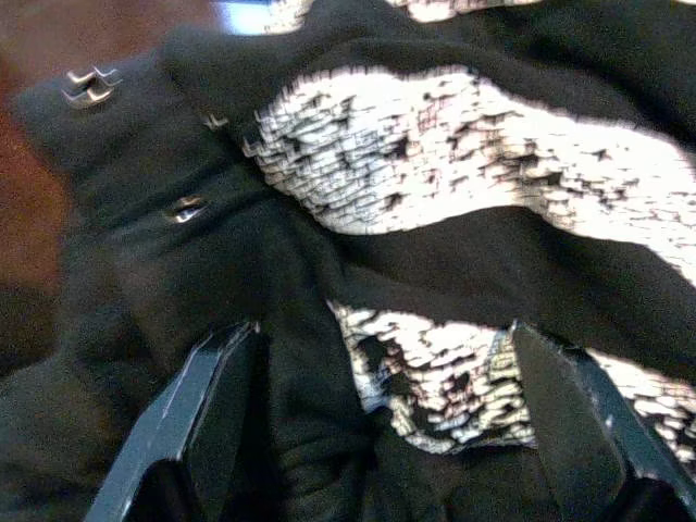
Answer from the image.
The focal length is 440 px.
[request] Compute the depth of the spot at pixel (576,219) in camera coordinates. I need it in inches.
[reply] I'd estimate 4.0in.
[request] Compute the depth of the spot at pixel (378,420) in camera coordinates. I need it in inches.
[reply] I'd estimate 4.1in.
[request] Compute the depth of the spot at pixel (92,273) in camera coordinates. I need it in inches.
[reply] I'd estimate 4.0in.
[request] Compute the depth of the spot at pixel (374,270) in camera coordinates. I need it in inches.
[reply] I'd estimate 4.2in.
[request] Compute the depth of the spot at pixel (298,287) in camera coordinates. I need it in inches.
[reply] I'd estimate 4.0in.
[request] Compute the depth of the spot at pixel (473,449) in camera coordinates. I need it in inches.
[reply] I'd estimate 4.0in.
